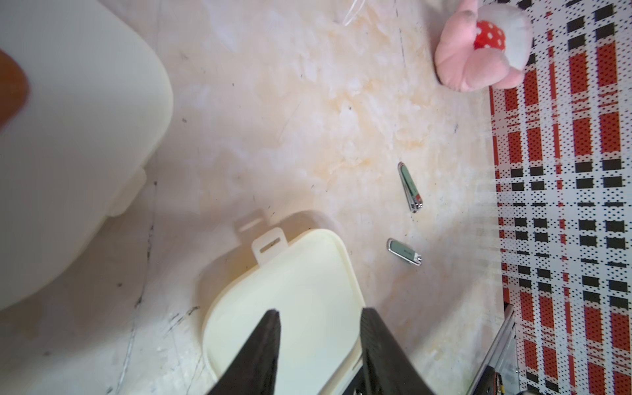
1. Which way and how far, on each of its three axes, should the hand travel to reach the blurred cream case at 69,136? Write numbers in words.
Eighty-one millimetres left; seventy-one millimetres up; ten millimetres forward
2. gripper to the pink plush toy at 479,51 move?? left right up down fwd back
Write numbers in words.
One hundred eighty-seven millimetres right; one hundred eleven millimetres up; two hundred thirty-eight millimetres forward
